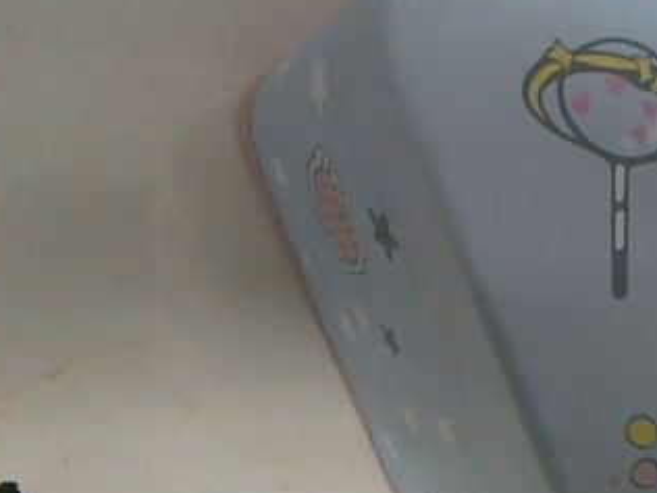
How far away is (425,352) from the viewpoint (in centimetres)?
10.0

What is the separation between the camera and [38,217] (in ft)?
0.435

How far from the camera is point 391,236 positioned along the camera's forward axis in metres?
0.094

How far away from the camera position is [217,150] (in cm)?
14.1

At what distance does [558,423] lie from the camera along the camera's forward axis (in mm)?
80

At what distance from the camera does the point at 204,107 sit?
14.0 cm

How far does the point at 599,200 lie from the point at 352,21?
31mm

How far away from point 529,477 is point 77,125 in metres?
0.089

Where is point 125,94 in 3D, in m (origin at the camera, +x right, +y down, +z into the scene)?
(-0.033, -0.025, 0.136)

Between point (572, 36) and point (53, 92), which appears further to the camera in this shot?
point (53, 92)

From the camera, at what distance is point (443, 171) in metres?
0.078

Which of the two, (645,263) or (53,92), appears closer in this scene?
(645,263)

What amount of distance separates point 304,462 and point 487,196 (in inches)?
3.22

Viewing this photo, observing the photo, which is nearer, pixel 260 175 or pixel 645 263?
pixel 645 263

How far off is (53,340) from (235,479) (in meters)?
0.038

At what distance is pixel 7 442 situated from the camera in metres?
0.131

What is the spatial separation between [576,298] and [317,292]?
66 millimetres

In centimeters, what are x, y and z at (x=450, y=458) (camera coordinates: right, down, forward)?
(1.6, 2.8, 10.8)

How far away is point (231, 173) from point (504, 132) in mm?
71

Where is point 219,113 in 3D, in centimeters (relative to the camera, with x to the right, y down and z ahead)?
(-1.8, -2.3, 14.1)

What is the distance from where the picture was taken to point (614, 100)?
8.2cm
